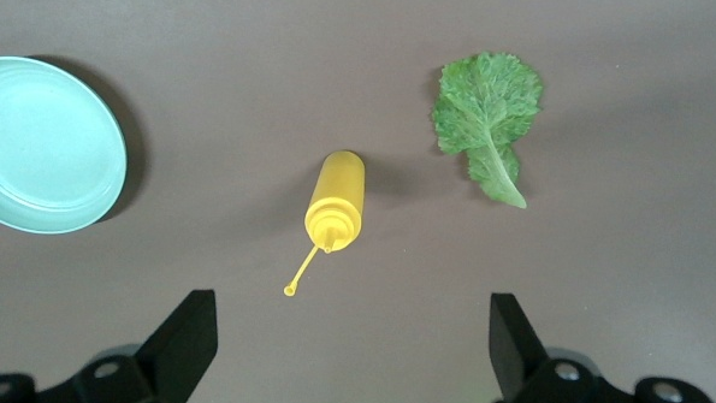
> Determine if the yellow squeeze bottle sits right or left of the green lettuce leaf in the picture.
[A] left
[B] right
A
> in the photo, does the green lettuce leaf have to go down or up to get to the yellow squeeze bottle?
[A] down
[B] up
A
